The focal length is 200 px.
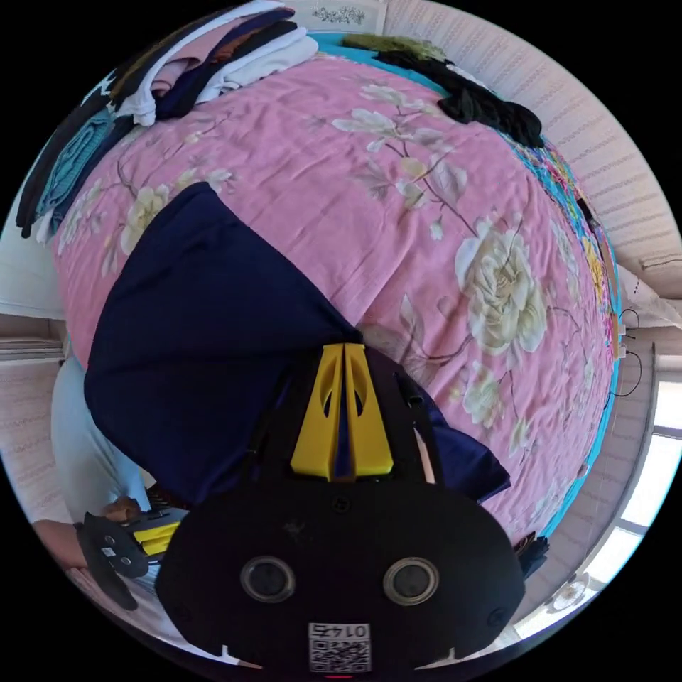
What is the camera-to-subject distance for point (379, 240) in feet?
0.571

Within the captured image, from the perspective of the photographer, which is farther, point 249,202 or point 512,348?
point 512,348

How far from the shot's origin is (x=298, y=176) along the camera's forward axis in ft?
0.517

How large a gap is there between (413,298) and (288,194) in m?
0.158

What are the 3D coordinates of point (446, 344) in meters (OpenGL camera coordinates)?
(0.102, 0.003, -0.179)

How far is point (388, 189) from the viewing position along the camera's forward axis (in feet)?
0.582

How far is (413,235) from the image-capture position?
181mm

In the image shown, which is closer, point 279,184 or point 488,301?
point 279,184

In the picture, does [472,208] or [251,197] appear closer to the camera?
[251,197]

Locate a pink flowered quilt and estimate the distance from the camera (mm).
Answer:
[398, 177], 179 mm

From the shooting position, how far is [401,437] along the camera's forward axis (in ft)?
0.220

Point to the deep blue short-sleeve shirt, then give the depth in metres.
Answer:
[199, 320], 0.129 metres

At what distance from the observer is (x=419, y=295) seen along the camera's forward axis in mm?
176

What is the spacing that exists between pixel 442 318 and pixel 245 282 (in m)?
0.178

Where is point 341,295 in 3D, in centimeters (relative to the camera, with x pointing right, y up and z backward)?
(-0.1, 4.4, -16.3)

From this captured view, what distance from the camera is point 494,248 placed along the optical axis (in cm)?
19.8

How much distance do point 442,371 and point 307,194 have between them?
0.217 meters

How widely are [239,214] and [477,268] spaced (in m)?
0.263

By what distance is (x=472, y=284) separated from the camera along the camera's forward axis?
0.191 meters
